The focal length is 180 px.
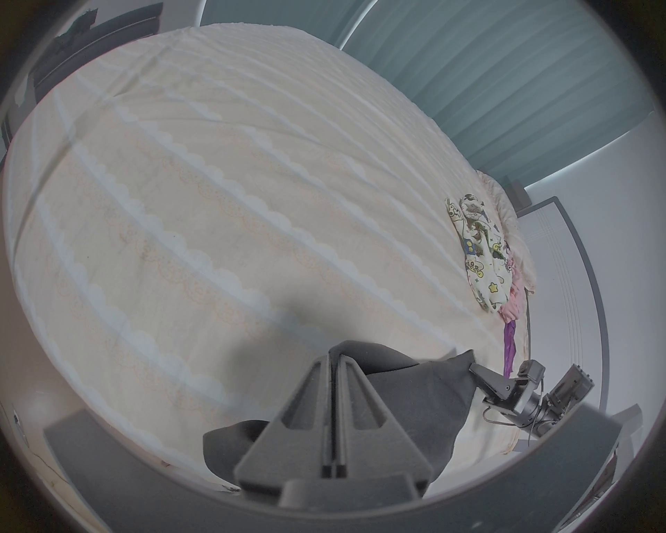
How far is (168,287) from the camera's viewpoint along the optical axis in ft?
0.356

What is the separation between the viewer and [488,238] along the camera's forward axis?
1.185ft

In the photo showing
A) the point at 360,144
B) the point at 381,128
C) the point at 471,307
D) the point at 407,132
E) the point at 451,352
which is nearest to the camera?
the point at 451,352

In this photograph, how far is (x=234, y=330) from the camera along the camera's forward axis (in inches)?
4.95

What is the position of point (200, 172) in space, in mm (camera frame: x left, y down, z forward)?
(132, -94, 143)

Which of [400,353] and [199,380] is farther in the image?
[400,353]

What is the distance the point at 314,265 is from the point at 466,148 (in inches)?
66.18

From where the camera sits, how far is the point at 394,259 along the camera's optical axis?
0.763 feet

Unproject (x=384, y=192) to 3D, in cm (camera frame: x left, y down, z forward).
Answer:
(-8.2, -11.6, 26.7)

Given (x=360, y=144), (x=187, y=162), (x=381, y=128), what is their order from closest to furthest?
(x=187, y=162)
(x=360, y=144)
(x=381, y=128)

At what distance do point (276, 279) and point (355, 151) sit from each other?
0.249 metres

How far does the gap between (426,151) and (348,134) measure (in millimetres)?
342

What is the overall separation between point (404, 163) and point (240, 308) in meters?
0.402

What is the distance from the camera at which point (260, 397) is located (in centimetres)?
11.8

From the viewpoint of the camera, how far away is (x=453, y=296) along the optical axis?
0.285 metres

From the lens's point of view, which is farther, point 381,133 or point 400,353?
point 381,133

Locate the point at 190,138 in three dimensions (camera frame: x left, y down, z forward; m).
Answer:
(0.160, -0.144, 0.142)

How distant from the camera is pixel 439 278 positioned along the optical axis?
0.275 meters

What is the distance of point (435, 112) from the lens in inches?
37.10

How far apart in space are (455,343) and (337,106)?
0.509 meters

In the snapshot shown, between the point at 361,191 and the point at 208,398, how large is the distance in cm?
28.4

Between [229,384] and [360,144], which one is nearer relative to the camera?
[229,384]

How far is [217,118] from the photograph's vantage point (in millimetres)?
165
